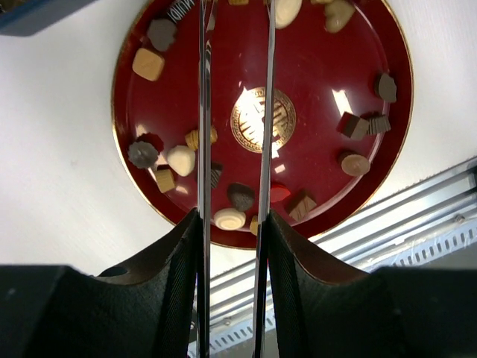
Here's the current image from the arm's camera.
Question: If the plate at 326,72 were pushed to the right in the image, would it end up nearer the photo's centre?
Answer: no

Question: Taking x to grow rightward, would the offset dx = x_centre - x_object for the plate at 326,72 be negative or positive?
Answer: negative

